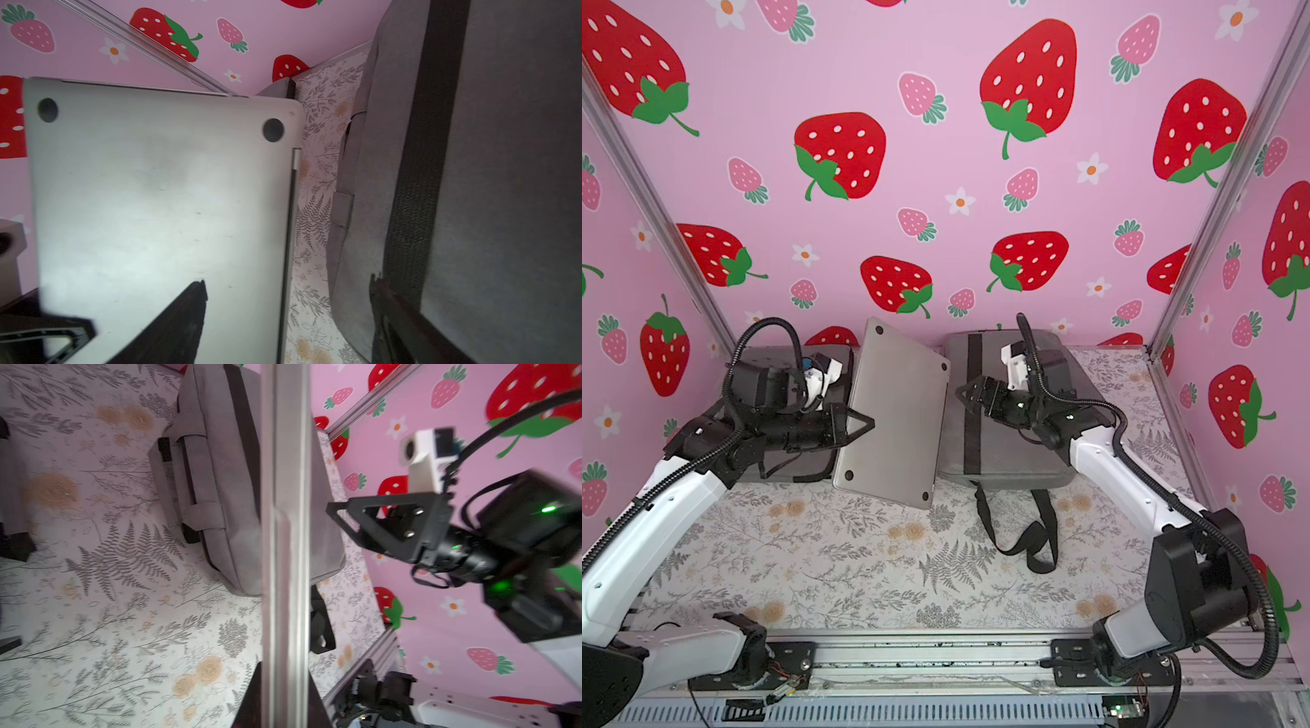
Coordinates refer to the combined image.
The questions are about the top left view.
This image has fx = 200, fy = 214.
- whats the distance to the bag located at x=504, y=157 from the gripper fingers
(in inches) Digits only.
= 7.1
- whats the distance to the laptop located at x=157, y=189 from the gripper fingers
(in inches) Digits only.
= 4.6
